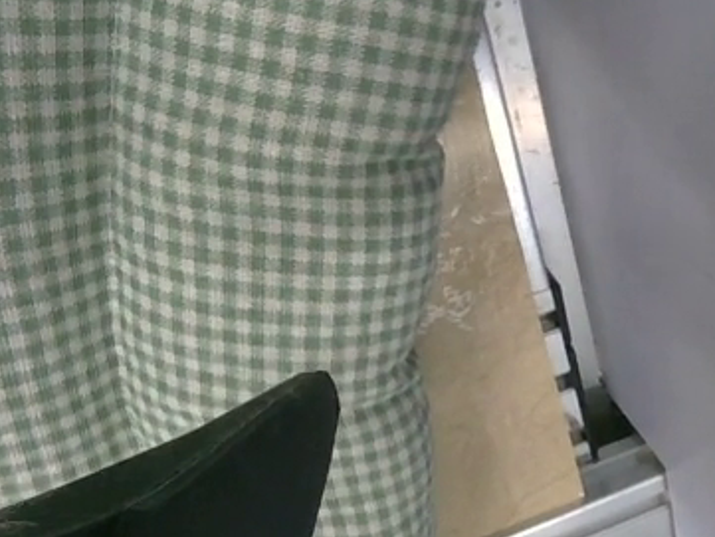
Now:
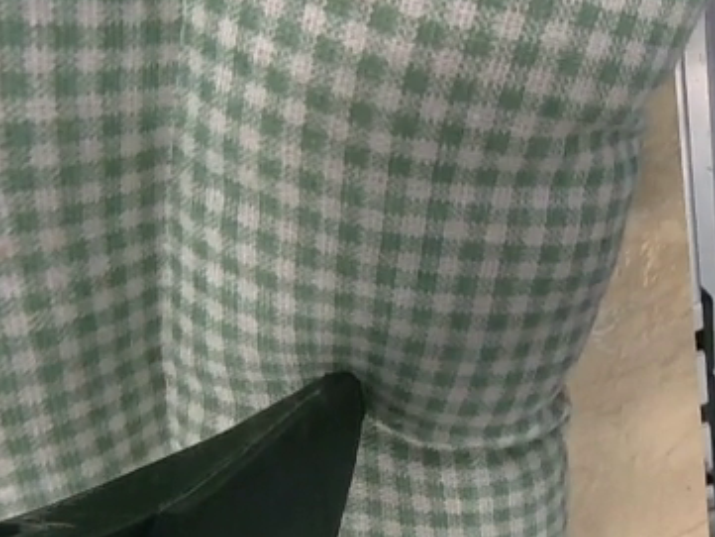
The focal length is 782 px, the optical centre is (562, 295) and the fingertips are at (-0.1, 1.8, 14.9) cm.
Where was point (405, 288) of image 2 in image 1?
[274, 271]
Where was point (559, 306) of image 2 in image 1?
[388, 285]
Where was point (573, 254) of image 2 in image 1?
[390, 246]
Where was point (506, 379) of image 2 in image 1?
[357, 341]
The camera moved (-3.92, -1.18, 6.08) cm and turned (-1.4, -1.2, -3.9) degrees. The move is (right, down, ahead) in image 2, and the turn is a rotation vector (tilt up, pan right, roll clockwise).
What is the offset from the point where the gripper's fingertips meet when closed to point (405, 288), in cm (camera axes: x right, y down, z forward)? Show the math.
Same point in image 1: (274, 271)
Lens distortion: small
With the camera's turn undone = (274, 271) rotated by (1.4, 1.2, 3.9) degrees = (295, 233)
Parallax in x = 295 − 405 = -110 px
Pixels from centre = 295 − 562 = -267 px
Depth = (focal length × move right − pixels from centre × move ahead) / parallax = (782 × (-3.92) − (-267) × 6.08) / (-110) = (-3065.44 − (-1623.36)) / (-110) = -1442.08 / (-110) = 13.1 cm
Right of the camera = (x − centre x) × depth / focal length = (405 − 562) × 13.1 / 782 = -2.6 cm
Down from the camera = (y − centre y) × depth / focal length = (288 − 295) × 13.1 / 782 = -0.1 cm
Offset = (right, down, depth) − fingertips = (-2.6, -0.1, 13.1) − (-0.1, 1.8, 14.9) = (-2.5, -1.9, -1.8) cm
Would the fingertips close on that exact spot? no
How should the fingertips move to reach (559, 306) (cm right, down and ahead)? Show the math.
Same point in image 1: (388, 285)
Lens distortion: small
With the camera's turn undone = (388, 285) rotated by (1.4, 1.2, 3.9) degrees = (407, 255)
Parallax in x = 407 − 559 = -152 px
Pixels from centre = 407 − 562 = -155 px
Depth = (focal length × move right − pixels from centre × move ahead) / parallax = (782 × (-3.92) − (-155) × 6.08) / (-152) = (-3065.44 − (-942.4)) / (-152) = -2123.04 / (-152) = 14.0 cm
Right of the camera = (x − centre x) × depth / focal length = (559 − 562) × 14.0 / 782 = -0.1 cm
Down from the camera = (y − centre y) × depth / focal length = (306 − 295) × 14.0 / 782 = 0.2 cm
Offset = (right, down, depth) − fingertips = (-0.1, 0.2, 14.0) − (-0.1, 1.8, 14.9) = (0.0, -1.6, -0.9) cm
Would the fingertips close on that exact spot? maybe
